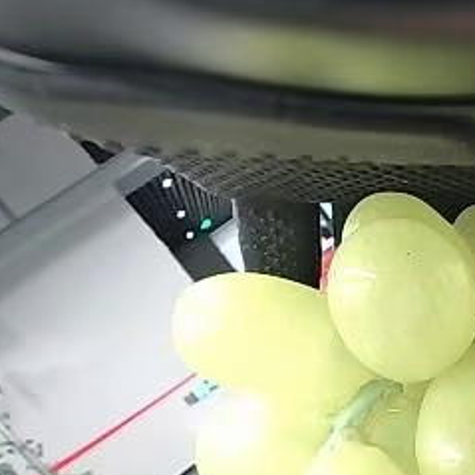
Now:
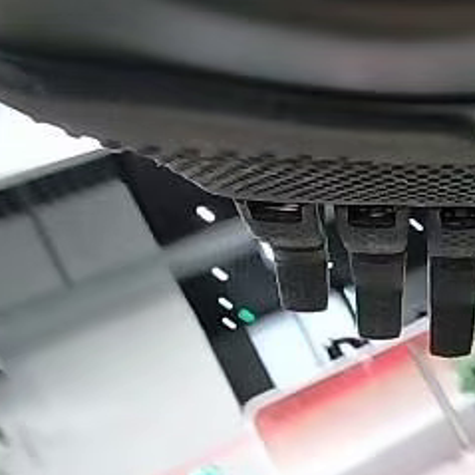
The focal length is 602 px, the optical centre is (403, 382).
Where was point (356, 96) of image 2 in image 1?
on the gripper
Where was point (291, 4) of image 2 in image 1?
on the gripper
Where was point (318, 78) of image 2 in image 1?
on the gripper
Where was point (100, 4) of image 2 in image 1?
on the gripper
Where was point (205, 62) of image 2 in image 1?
on the gripper
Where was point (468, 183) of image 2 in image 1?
on the gripper
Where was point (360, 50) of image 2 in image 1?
on the gripper
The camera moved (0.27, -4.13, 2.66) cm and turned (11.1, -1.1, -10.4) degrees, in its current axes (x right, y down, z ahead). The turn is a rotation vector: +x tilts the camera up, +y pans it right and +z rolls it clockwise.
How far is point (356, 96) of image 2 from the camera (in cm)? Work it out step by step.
In image 1: it moves with the camera, so can't triangulate
Depth by eye ≈ 5.5 cm
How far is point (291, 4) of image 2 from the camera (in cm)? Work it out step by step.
In image 1: it moves with the camera, so can't triangulate
Depth by eye ≈ 4.7 cm
